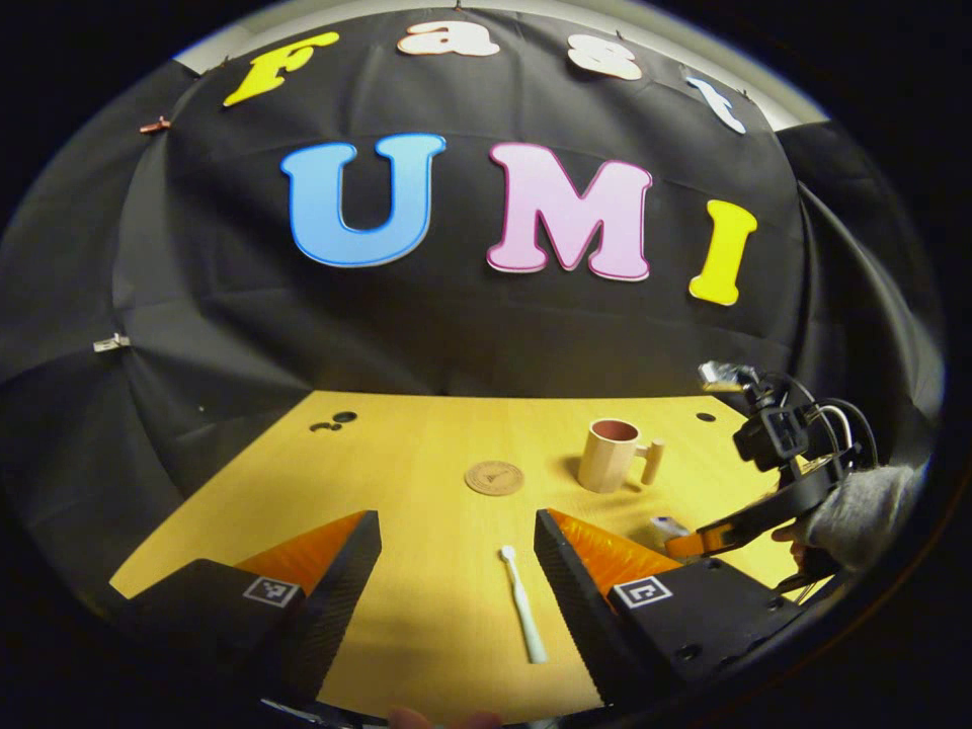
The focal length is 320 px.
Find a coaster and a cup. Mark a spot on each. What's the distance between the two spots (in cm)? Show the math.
Coaster: pixel (494, 477), depth: about 47.5 cm
Cup: pixel (610, 455), depth: about 39.0 cm
Gap in the image plane: about 15.9 cm
Depth gap = 47.5 - 39.0 = 8.5 cm
Total distance = sqrt(gap in the image plane^2 + depth gap^2) = sqrt(15.9^2 + 8.5^2) = 18.0 cm
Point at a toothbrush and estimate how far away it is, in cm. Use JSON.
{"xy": [521, 606], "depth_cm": 23.2}
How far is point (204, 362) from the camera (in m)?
0.604
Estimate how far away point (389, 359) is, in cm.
72.8
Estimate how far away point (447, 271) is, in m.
0.607
